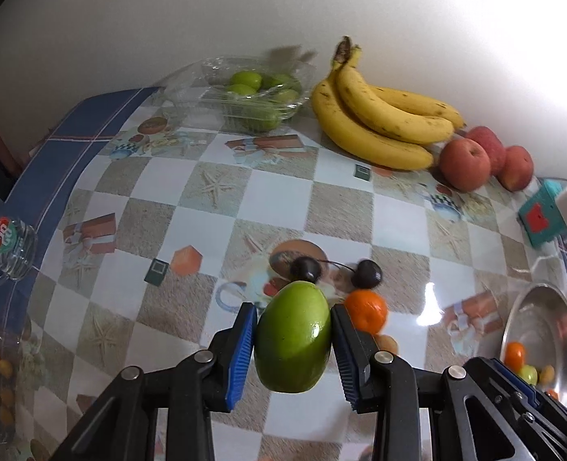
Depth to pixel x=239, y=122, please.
30.2cm.

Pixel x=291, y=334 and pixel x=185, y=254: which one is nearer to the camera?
Pixel x=291, y=334.

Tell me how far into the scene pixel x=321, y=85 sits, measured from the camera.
26.7cm.

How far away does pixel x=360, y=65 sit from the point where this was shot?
30.4cm.

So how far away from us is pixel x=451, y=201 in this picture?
26.6cm.

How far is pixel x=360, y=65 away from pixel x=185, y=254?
35.0cm.

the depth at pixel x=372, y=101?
24.5cm.

